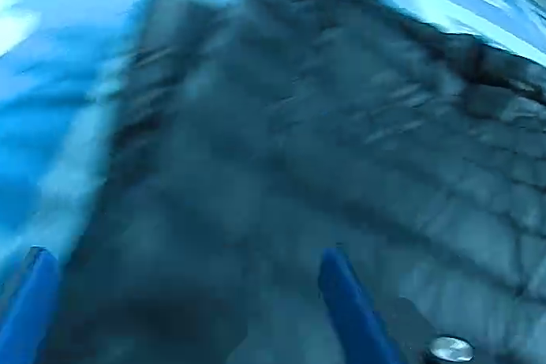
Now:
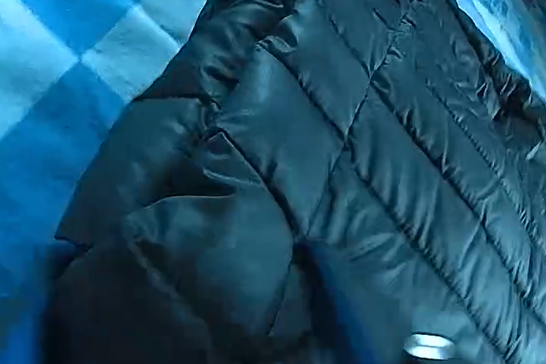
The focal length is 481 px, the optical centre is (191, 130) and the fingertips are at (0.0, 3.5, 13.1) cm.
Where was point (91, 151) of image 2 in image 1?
[42, 332]
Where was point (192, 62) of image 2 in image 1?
[101, 216]
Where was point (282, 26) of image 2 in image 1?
[160, 160]
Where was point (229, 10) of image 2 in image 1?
[121, 152]
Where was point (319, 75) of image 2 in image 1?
[205, 196]
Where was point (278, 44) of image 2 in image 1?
[156, 183]
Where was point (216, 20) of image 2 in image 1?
[114, 165]
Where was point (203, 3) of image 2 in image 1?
[104, 147]
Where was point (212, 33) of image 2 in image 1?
[113, 180]
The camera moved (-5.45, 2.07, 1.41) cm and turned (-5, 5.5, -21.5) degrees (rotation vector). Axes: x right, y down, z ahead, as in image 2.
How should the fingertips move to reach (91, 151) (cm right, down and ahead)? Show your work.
Match in image 1: (42, 332)
Lens distortion: too large to triangulate
Depth by eye ≈ 14.0 cm
Right of the camera = (x - centre x) · depth / focal length = (91 - 191) · 14.0 / 481 = -2.9 cm
Down from the camera = (y - centre y) · depth / focal length = (151 - 130) · 14.0 / 481 = 0.6 cm
Offset = (right, down, depth) - fingertips = (-2.9, 0.6, 14.0) - (0.0, 3.5, 13.1) = (-2.9, -2.9, 0.9) cm
Between the fingers? no
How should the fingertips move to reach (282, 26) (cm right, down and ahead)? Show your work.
Match in image 1: (160, 160)
Lens distortion: small
Without the rotation = (160, 160) rotated by (5, -5.5, 21.5) degrees = (113, 97)
Shift in x = 113 - 282 = -169 px
Pixels from centre = 113 - 191 = -78 px
Depth = (focal length · move right - pixels from centre · move ahead) / shift = (481 · (-5.45) - (-78) · 1.41) / (-169) = (-2621.45 - (-109.98)) / (-169) = -2511.47 / (-169) = 14.9 cm
Right of the camera = (x - centre x) · depth / focal length = (282 - 191) · 14.9 / 481 = 2.8 cm
Down from the camera = (y - centre y) · depth / focal length = (26 - 130) · 14.9 / 481 = -3.2 cm
Offset = (right, down, depth) - fingertips = (2.8, -3.2, 14.9) - (0.0, 3.5, 13.1) = (2.8, -6.7, 1.8) cm
Between the fingers? no
